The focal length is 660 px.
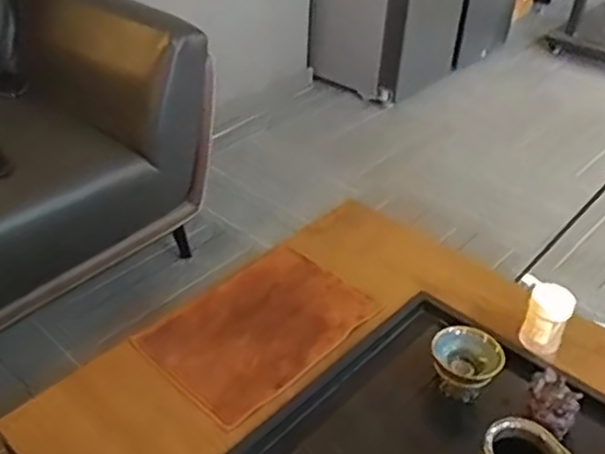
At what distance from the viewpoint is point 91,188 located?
1.33 m

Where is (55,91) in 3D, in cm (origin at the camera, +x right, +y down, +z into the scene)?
(-60.6, -33.4, 158.9)

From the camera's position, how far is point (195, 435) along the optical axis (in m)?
0.66

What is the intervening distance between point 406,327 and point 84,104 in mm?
1105

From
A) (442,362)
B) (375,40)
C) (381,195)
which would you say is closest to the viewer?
(442,362)

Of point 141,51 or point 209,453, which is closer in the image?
point 209,453

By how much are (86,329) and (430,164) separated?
1.20m

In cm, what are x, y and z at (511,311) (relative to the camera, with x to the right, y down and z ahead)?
(25.8, 10.5, 82.4)

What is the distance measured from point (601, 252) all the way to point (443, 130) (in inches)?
29.46

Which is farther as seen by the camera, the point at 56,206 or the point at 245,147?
the point at 245,147

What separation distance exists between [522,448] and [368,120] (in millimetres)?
1812

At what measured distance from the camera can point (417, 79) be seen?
2439mm

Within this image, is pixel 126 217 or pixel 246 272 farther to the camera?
pixel 126 217

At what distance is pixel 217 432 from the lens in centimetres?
67.4

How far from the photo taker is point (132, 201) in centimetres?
142.3

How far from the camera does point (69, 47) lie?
1555 millimetres

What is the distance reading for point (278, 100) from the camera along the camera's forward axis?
2325 mm

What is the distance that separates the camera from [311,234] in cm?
95.7

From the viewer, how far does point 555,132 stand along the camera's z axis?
2.38 meters

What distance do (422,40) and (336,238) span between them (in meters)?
1.63

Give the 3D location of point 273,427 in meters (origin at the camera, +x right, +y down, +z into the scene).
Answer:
(-0.030, 0.211, 0.690)

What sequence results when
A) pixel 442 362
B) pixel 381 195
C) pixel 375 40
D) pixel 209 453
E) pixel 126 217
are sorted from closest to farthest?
pixel 209 453 → pixel 442 362 → pixel 126 217 → pixel 381 195 → pixel 375 40

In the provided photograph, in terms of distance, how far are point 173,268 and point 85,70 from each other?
0.53 m
